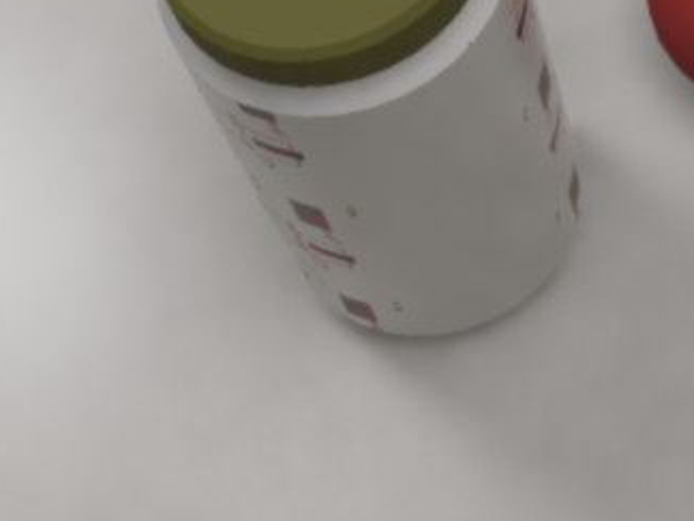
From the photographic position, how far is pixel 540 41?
551 millimetres

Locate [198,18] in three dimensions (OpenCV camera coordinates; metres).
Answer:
(-0.030, -0.049, 0.496)

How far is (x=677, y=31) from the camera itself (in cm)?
59.4

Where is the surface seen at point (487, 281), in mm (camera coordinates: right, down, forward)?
(34, 5, 592)

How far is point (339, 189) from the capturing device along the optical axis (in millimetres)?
537

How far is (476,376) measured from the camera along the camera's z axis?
2.010 feet

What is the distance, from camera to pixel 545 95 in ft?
1.837

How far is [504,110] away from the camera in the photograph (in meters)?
0.536

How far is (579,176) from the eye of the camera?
0.616 metres

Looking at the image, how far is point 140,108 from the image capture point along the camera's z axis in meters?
0.663

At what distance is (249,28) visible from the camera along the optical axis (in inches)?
19.40
